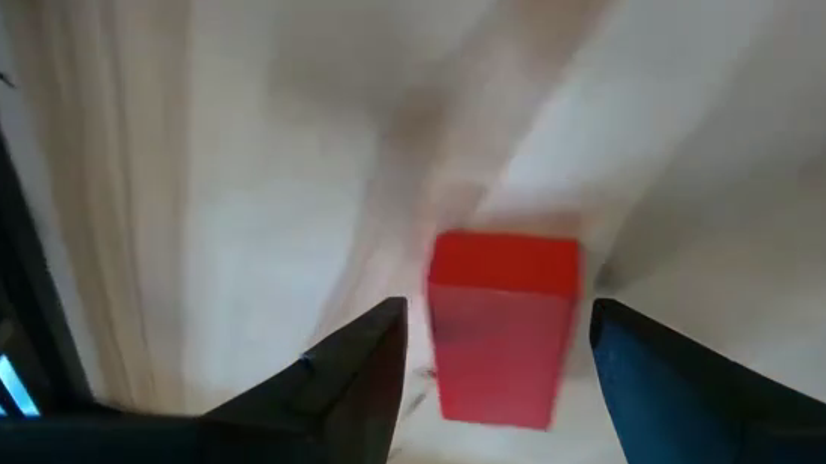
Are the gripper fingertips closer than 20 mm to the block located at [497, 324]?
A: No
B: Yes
B

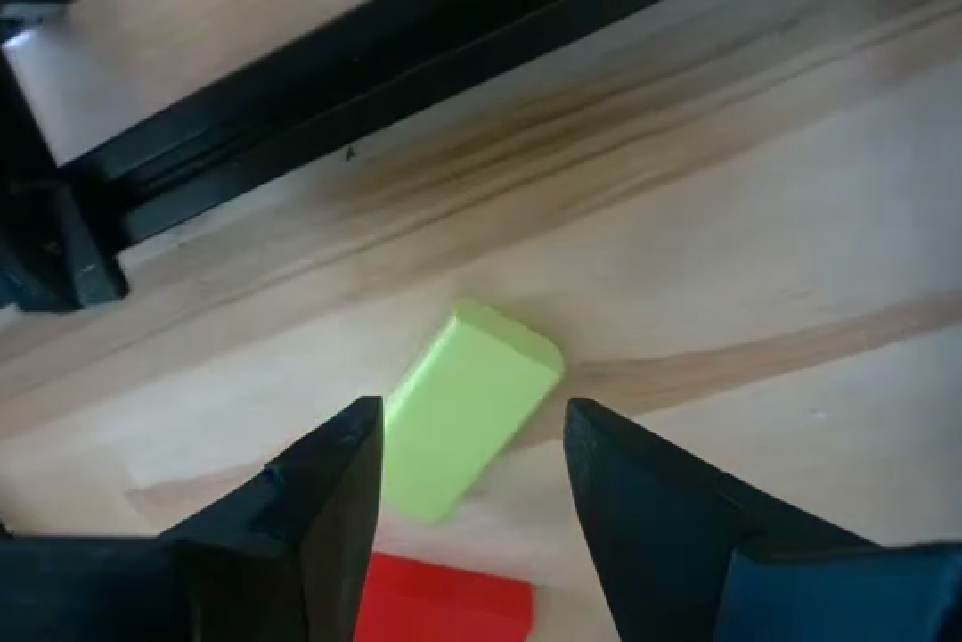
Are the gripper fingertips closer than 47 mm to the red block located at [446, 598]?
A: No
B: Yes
A

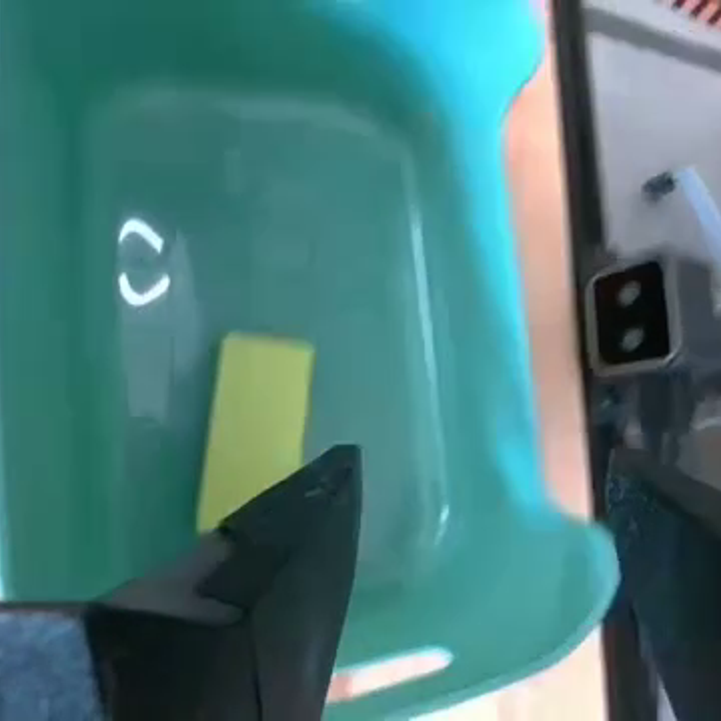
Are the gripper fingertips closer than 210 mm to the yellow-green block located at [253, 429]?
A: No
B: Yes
B

